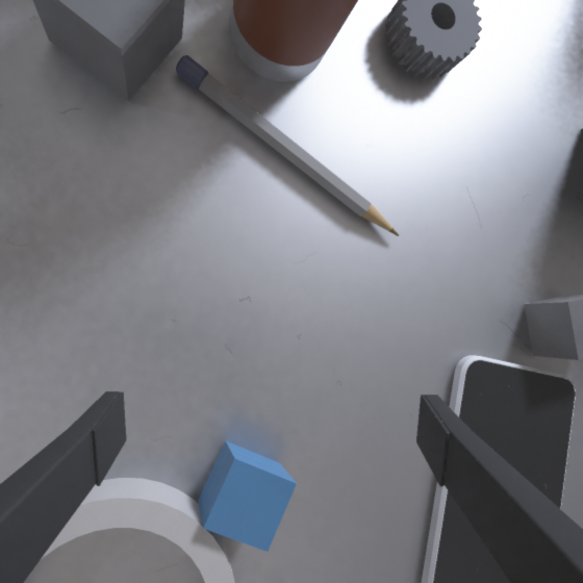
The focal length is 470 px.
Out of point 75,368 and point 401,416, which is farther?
point 401,416

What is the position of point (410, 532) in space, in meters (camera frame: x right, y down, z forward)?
(0.060, 0.122, 0.236)

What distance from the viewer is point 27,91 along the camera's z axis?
20.0cm

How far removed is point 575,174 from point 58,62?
0.282 m

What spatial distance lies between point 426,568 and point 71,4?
0.952ft

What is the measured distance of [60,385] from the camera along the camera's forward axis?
19.7 cm

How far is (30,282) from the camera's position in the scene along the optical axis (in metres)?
0.196

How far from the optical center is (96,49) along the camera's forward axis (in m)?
0.182

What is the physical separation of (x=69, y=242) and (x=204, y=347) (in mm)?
74

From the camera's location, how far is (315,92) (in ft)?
0.775

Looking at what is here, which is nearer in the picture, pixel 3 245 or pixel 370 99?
pixel 3 245

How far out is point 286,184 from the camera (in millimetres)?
229

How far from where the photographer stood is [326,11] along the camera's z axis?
180mm

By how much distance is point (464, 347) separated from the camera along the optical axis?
0.251 metres

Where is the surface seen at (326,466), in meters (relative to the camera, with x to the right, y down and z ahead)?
(0.017, 0.085, 0.226)

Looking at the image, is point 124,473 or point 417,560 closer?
point 124,473

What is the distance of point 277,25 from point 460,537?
253 mm
